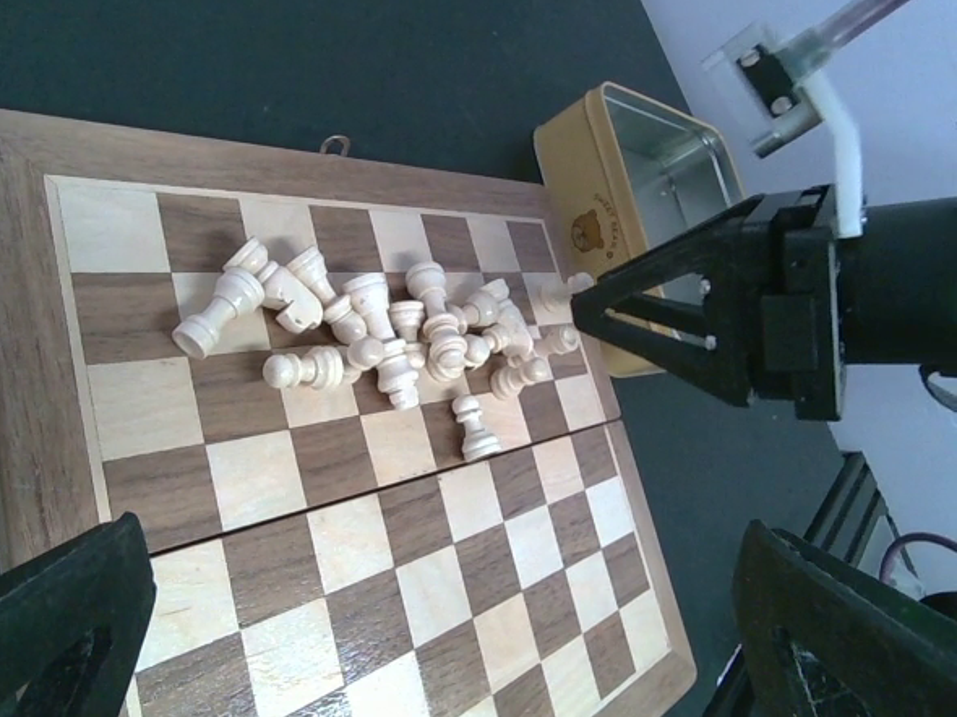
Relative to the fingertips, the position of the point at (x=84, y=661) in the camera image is lower.
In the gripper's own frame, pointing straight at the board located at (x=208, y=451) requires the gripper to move down.
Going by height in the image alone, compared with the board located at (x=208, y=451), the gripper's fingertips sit lower.
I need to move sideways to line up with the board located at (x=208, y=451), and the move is 7.7 cm to the left.
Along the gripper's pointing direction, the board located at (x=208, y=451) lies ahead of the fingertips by 9.6 cm.
